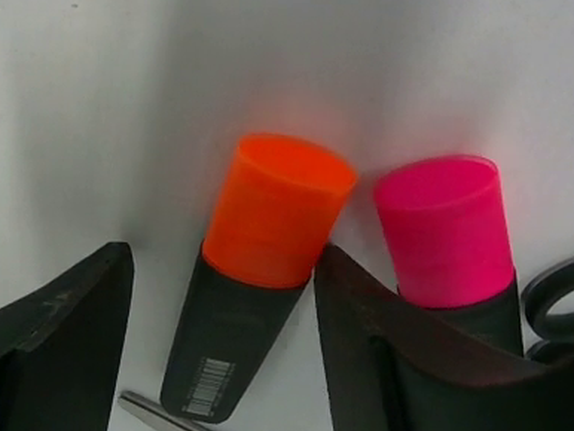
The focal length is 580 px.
Input: If the orange-and-black marker located at column 287, row 186 stays put, which way does the pink-and-black marker located at column 439, row 205 go to reach it, right or left?
Output: left
Input: The orange-and-black marker located at column 287, row 186 narrower than 5 centimeters?
Output: yes
